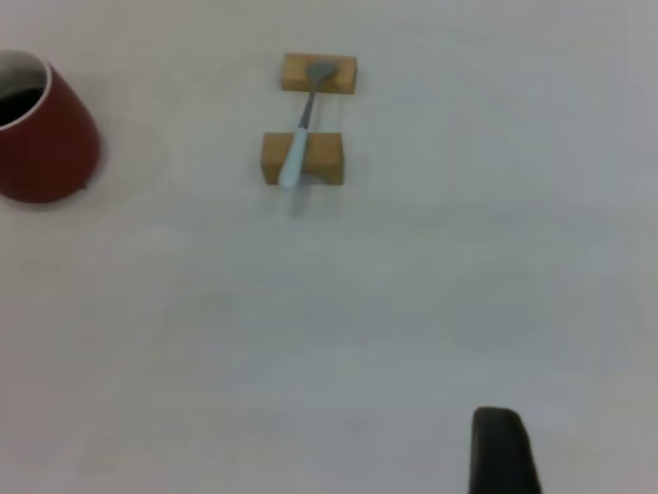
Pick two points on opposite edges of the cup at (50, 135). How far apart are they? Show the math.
Real span ≈ 10.0 cm
Edge pixels: (50, 65), (50, 201)
Apparent span = 201 - 65 = 136 px
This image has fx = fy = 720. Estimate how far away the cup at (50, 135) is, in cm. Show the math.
Distance = focal length · real span / apparent span = 720 · 10.0 / 136 = 52.9 cm
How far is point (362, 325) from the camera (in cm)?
49.9
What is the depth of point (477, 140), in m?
0.576
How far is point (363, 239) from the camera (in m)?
0.532
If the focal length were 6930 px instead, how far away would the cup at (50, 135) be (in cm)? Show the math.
Distance = focal length · real span / apparent span = 6930 · 10.0 / 136 = 509.6 cm
